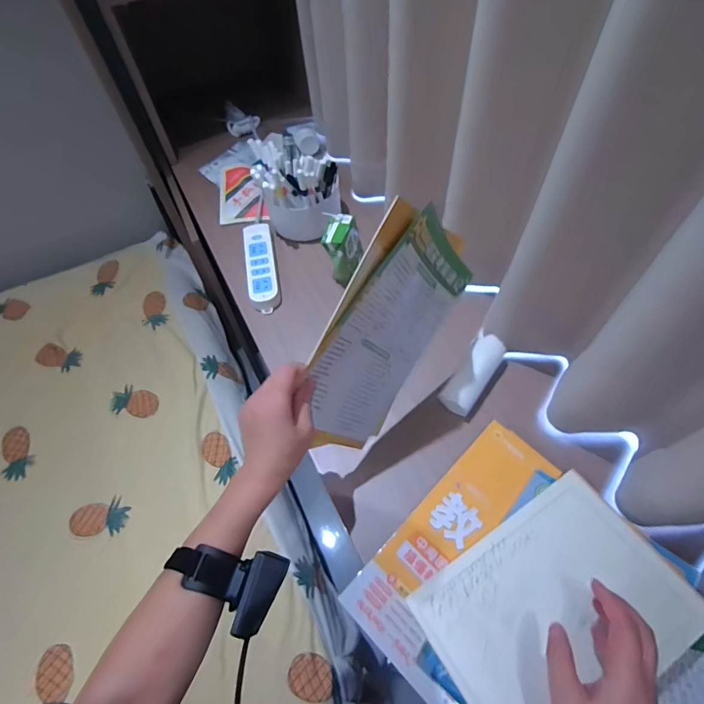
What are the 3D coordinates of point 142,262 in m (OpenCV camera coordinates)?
(-0.654, -0.279, 1.334)

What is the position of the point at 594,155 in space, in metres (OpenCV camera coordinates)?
(0.231, -0.187, 0.408)

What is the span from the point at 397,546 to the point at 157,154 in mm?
1026

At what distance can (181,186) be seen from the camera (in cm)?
99.5

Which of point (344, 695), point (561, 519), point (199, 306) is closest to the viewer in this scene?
point (561, 519)

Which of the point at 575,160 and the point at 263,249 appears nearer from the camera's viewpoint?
the point at 575,160

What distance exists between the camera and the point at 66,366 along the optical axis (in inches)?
46.18

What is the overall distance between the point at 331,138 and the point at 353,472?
2.409 feet

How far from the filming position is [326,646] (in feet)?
2.69

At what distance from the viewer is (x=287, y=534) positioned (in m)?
0.95

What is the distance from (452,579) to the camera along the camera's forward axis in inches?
18.56

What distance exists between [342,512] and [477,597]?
19.4cm

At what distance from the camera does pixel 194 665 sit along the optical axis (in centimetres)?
36.6

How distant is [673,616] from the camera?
42.0 cm

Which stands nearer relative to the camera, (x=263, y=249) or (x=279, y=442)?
(x=279, y=442)

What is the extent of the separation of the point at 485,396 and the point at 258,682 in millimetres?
683

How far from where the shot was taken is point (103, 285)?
1.29 metres

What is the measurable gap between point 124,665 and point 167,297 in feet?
3.62

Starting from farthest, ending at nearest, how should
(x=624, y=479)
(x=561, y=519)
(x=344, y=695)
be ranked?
(x=344, y=695) → (x=624, y=479) → (x=561, y=519)

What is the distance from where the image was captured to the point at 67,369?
1172 millimetres

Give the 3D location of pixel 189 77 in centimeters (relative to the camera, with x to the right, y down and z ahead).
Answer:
(-48.2, -81.4, 127.0)

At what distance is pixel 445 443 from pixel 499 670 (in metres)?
0.26
